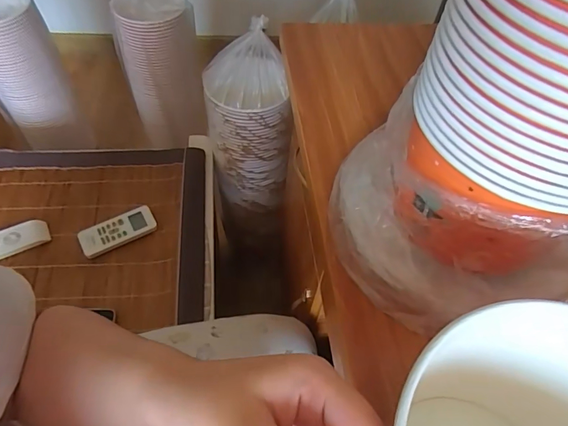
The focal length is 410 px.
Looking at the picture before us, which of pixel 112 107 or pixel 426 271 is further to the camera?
pixel 112 107

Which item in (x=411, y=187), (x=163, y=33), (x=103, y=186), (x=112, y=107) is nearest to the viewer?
(x=411, y=187)

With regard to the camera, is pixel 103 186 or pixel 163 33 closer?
pixel 103 186

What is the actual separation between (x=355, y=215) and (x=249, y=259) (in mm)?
821

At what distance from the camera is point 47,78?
1.06 meters

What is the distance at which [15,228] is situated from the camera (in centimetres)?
71.9

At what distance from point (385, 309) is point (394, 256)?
45mm

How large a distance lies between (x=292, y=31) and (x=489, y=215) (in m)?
0.42

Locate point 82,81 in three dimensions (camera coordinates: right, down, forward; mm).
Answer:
(-803, -523, 1633)

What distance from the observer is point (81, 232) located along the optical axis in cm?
73.6

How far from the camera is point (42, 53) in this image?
1.03m

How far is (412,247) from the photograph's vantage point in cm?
32.4

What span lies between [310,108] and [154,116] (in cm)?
76.1

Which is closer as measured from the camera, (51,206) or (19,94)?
(51,206)

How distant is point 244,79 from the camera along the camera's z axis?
0.74 meters

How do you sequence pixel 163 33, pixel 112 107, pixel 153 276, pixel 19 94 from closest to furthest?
1. pixel 153 276
2. pixel 163 33
3. pixel 19 94
4. pixel 112 107

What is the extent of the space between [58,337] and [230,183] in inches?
23.72

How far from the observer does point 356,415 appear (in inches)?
7.10

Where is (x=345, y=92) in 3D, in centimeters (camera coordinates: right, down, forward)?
(7.9, -15.5, 52.7)

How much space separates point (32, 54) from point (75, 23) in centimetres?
83.2

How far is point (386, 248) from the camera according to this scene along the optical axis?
0.34 m

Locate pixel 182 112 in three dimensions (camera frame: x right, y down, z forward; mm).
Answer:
(-267, -266, 1086)

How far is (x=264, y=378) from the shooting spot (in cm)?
19.8
